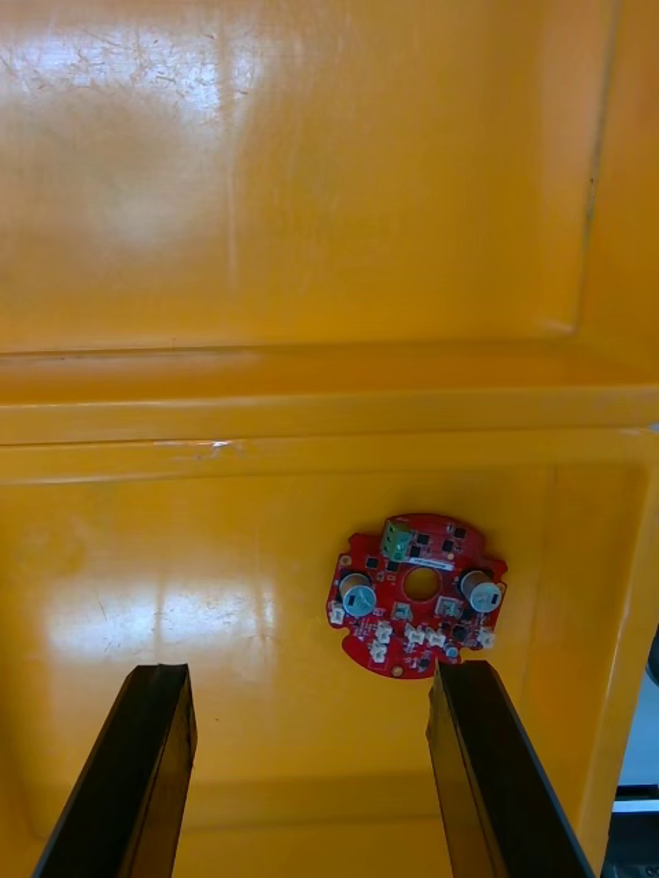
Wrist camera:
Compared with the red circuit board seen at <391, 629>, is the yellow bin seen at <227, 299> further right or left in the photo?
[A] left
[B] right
A

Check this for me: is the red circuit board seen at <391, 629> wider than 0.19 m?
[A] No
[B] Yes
A

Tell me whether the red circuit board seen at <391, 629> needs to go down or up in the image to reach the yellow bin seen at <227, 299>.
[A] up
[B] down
A

